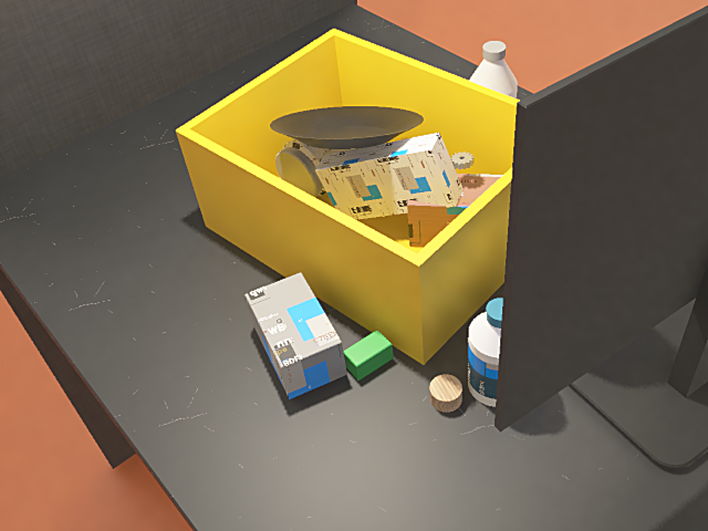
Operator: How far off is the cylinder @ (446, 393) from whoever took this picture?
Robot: about 34.0 in
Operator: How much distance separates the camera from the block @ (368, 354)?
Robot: about 35.4 in
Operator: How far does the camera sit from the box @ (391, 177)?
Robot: about 38.9 in
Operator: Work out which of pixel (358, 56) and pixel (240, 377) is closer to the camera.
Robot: pixel (240, 377)
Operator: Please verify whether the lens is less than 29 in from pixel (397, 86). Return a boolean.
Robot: false
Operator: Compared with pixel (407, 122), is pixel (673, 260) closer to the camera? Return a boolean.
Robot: true
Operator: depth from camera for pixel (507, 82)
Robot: about 41.4 in
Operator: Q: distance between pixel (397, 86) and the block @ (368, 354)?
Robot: about 16.2 in
